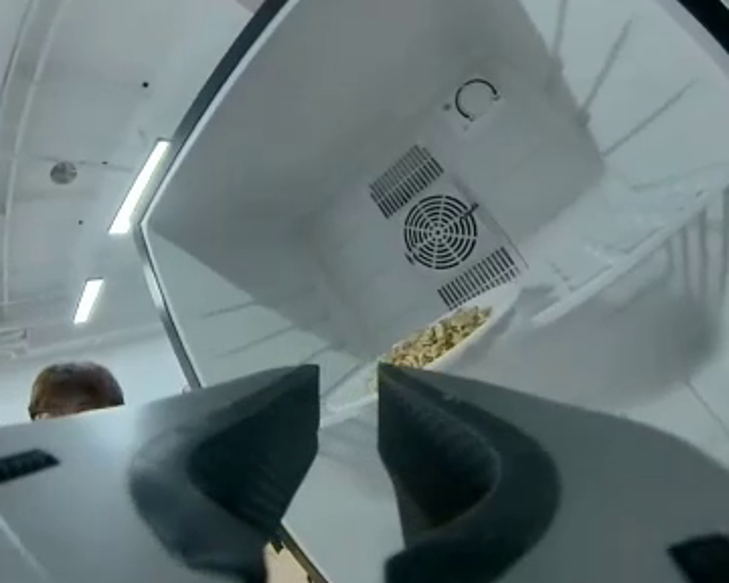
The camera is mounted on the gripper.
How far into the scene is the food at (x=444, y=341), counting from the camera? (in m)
The estimated depth of the food at (x=444, y=341) from the camera is 0.175 metres.

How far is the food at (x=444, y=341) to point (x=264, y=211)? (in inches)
The 3D distance between the food at (x=444, y=341) and point (x=264, y=211) comes to 9.8 inches.

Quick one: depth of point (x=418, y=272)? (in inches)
Point (x=418, y=272) appears at a camera distance of 13.5 inches.

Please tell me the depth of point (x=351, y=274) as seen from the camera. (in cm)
Looking through the camera, point (x=351, y=274) is about 38.4 centimetres away.

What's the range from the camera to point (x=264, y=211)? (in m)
Seen from the camera, point (x=264, y=211) lies at a depth of 0.327 metres.

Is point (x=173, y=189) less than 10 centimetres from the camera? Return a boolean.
False

